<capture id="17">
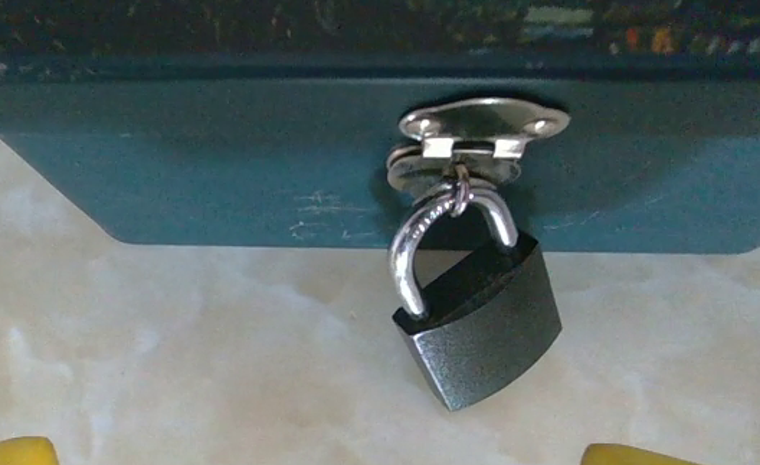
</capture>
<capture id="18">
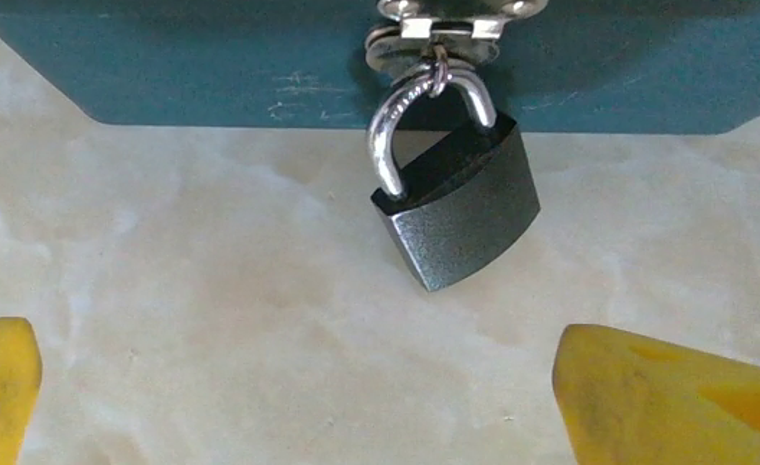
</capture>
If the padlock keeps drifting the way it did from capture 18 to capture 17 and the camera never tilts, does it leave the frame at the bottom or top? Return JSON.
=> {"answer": "bottom"}
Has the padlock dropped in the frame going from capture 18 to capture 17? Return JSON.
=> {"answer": "yes"}
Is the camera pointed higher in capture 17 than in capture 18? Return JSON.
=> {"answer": "yes"}
